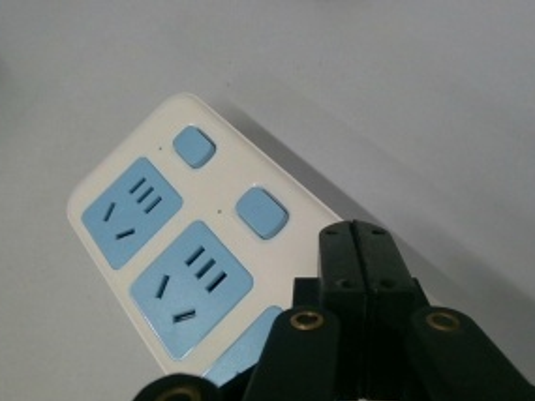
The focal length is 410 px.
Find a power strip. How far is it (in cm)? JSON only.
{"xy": [198, 223], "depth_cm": 13.6}
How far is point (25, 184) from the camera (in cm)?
22.2
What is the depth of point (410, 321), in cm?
7.1
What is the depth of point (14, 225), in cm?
21.2
